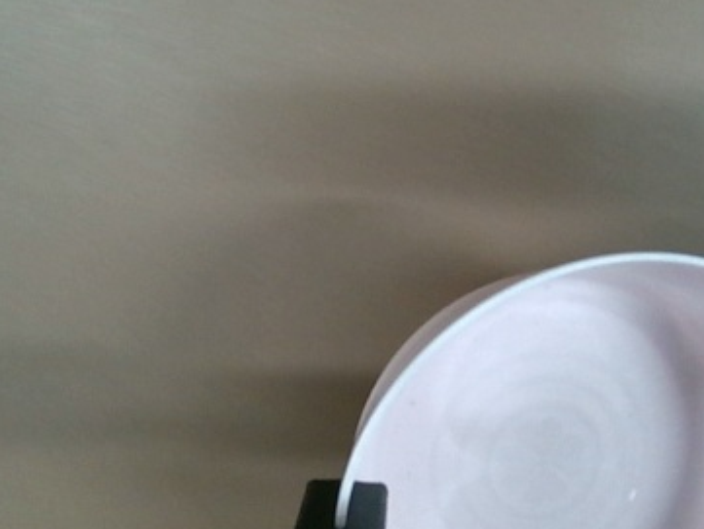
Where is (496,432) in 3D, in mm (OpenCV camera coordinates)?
(35, 41, 183)

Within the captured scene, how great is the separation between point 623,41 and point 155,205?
0.14m

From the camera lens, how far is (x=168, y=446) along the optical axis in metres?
0.23

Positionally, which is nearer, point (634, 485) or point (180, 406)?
point (634, 485)

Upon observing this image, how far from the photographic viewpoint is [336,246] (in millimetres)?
214

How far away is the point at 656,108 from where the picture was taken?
0.21 m

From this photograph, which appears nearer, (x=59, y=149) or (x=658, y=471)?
(x=658, y=471)

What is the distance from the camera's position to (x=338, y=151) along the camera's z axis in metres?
0.21

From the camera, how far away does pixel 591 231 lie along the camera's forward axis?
0.22 meters

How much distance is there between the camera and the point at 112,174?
20.8 centimetres

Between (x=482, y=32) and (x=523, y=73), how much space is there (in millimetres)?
16

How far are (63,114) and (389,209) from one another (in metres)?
0.09

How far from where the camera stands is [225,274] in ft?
0.70

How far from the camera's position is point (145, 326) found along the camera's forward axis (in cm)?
21.7

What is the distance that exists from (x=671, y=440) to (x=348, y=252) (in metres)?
0.10

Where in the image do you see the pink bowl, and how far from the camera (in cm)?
(632,477), 18.3 cm

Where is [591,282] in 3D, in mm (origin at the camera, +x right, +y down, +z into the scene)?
(56, 4, 172)

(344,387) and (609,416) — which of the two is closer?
(609,416)
